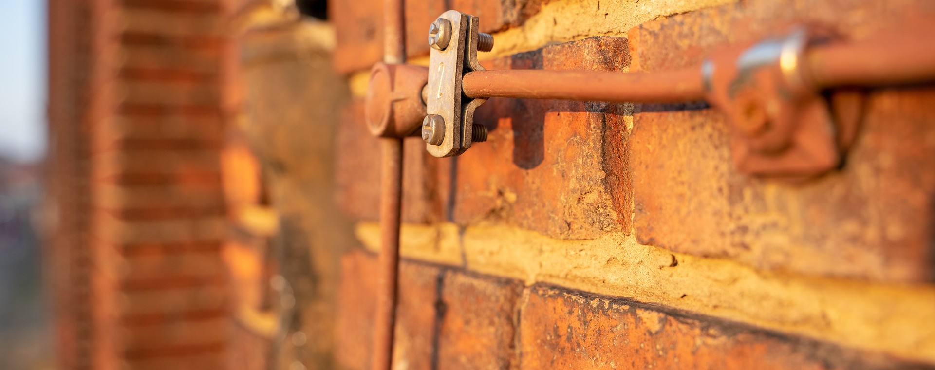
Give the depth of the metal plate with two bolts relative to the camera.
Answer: about 34.3 cm
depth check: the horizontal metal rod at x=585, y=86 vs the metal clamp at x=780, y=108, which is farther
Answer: the horizontal metal rod
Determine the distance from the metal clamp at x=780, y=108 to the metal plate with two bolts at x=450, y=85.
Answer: about 13.8 cm
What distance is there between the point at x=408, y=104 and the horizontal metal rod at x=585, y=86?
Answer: about 10.2 cm
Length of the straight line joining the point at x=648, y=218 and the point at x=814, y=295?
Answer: about 7.2 cm
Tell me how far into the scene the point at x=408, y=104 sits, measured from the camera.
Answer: about 36.9 cm
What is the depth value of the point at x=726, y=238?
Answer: about 30.1 cm
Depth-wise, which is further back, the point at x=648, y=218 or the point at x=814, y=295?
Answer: the point at x=648, y=218
